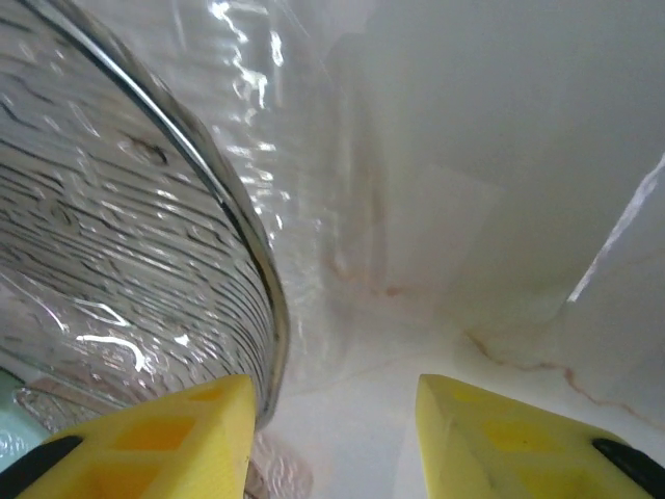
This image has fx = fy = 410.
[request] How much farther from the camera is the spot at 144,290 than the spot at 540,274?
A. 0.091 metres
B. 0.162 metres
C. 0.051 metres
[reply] C
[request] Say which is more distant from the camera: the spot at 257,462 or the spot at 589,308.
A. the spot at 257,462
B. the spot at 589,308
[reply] A
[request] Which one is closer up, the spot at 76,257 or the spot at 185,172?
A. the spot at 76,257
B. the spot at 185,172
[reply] B
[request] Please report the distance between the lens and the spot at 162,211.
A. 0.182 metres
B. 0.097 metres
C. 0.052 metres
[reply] B
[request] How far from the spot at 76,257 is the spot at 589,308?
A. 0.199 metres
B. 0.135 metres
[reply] B
